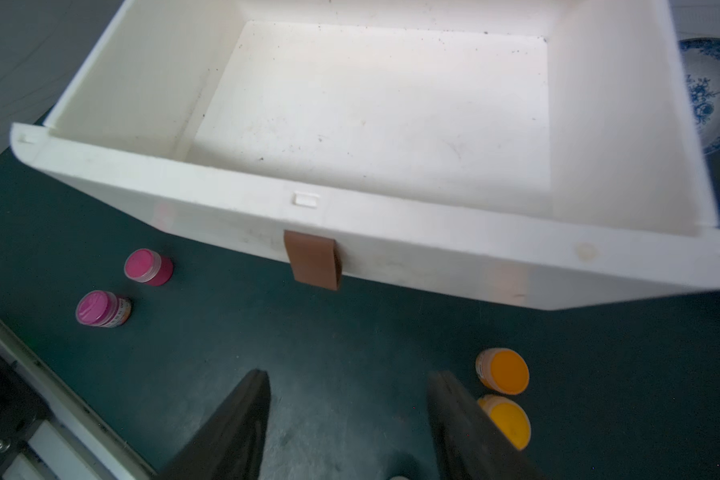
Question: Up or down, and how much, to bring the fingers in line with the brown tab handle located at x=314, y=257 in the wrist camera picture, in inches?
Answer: Up 1.2 in

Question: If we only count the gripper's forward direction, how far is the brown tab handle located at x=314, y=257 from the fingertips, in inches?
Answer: 1.2 in

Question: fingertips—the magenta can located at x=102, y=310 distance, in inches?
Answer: 12.5 in

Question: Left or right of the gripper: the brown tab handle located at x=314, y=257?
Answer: Left

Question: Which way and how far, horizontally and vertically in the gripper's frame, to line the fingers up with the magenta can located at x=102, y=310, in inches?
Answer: Left 9.9 in / down 4.2 in

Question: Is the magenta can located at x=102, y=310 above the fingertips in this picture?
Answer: Yes

